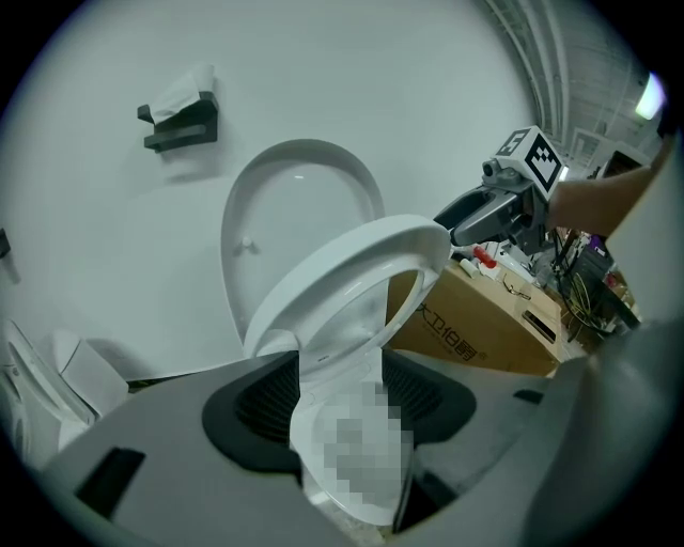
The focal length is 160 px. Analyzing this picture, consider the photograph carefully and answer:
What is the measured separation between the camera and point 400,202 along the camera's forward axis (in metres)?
0.631

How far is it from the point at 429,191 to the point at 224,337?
1.154 m

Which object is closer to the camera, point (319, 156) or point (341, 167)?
point (319, 156)

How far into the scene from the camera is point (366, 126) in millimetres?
405

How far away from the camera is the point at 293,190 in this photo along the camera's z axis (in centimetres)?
27.0

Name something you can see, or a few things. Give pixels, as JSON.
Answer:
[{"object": "paper holder", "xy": [181, 112]}]

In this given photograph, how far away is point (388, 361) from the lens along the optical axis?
80 mm

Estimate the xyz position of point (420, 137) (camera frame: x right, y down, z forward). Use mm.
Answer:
(317, -546, 492)

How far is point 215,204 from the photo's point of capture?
0.357 metres

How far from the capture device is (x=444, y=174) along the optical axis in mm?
649

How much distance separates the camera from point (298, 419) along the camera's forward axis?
12.51 inches

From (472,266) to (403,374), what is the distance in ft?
2.499

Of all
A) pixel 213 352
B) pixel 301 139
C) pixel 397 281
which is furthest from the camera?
pixel 397 281

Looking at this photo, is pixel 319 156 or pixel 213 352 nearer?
pixel 319 156

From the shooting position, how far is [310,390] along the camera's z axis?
0.382 m

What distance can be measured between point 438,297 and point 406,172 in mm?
544

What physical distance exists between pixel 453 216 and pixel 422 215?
1.946 ft

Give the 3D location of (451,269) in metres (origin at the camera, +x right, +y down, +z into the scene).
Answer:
(0.464, -0.019, 0.603)
